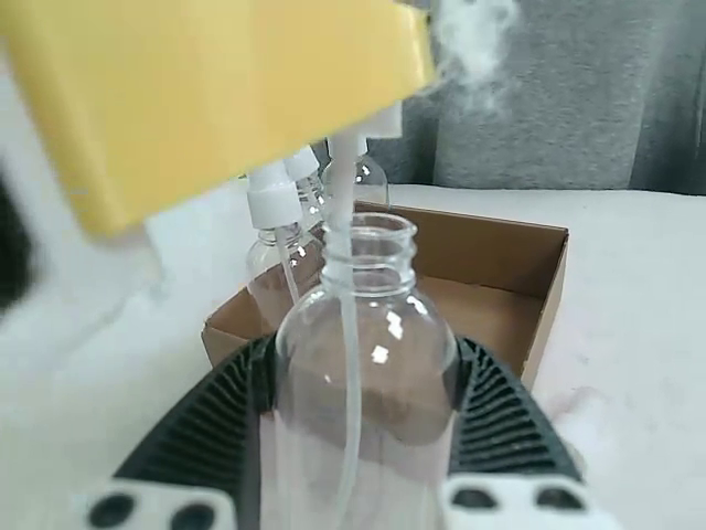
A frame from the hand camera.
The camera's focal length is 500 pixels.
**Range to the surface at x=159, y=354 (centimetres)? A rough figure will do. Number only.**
34

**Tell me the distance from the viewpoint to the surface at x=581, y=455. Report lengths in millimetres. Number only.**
228

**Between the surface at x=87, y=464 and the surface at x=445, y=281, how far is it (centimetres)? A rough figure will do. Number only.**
24

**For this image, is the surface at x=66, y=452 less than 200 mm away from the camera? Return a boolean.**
false

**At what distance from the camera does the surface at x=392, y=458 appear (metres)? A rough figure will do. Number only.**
0.12

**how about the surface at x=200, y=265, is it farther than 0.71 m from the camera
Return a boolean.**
false

